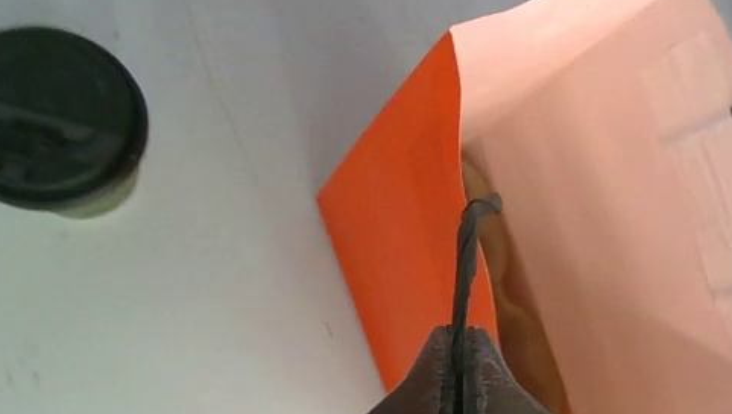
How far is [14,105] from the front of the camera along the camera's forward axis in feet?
1.097

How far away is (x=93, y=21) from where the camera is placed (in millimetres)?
471

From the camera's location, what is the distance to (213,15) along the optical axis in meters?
0.489

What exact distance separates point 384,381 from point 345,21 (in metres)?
0.268

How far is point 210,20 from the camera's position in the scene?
488 millimetres

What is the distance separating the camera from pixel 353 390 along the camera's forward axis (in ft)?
1.481

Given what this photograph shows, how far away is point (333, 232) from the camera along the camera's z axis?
45.4 centimetres

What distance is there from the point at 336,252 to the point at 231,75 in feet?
0.471

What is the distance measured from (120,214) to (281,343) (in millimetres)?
131

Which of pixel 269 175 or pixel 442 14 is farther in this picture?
pixel 442 14

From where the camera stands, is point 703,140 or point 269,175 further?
point 269,175

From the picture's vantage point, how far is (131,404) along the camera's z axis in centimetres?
42.2

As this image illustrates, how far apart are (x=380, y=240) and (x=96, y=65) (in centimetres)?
16.4

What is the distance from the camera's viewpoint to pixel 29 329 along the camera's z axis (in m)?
0.421

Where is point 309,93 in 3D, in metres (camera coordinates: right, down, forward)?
(-0.039, -0.081, 0.492)

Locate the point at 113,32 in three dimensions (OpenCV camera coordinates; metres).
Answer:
(-0.164, -0.114, 0.472)

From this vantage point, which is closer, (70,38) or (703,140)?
(703,140)

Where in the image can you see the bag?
(672, 199)
